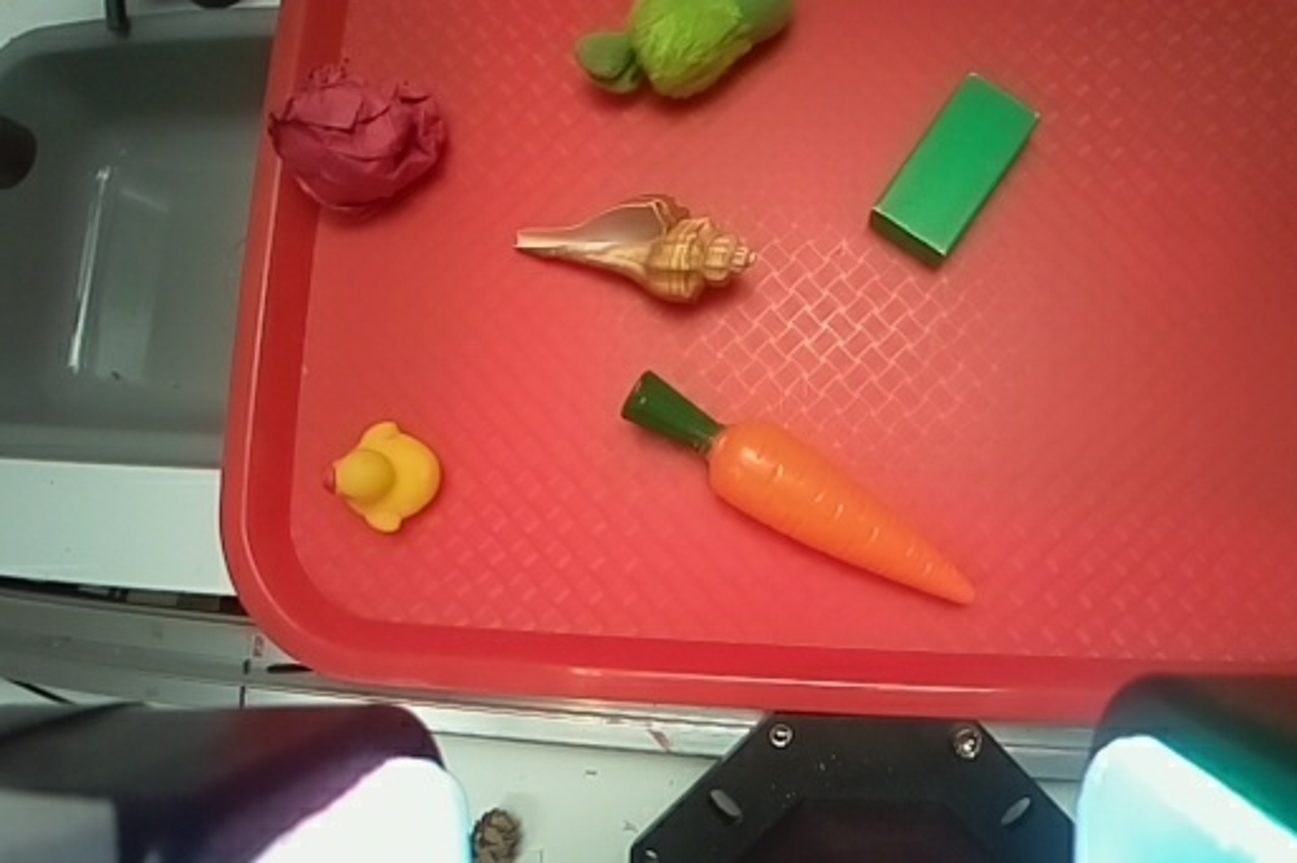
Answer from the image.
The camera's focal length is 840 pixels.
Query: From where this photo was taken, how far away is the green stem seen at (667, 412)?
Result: 26.4 cm
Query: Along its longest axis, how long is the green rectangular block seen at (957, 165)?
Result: 6.5 cm
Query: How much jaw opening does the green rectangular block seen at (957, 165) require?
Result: 3.1 cm
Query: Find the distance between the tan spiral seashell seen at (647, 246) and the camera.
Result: 27.0 cm
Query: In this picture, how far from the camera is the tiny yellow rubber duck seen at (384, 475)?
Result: 27.2 cm
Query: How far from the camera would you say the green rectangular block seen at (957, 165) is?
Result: 27.8 cm
